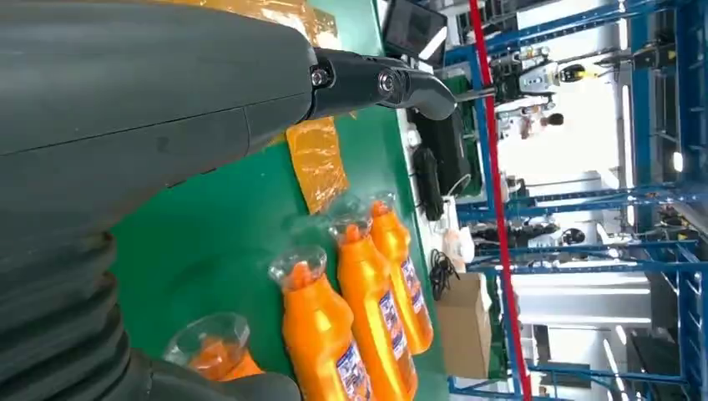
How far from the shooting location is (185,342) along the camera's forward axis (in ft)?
0.92

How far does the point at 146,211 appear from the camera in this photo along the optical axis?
0.907ft

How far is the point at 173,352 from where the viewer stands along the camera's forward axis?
274 millimetres

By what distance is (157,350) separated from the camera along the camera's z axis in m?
0.27

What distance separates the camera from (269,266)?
0.40 meters

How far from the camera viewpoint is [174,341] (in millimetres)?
281

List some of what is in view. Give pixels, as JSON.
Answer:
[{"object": "sheet", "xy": [316, 163]}]

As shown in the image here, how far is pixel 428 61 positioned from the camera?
876 mm
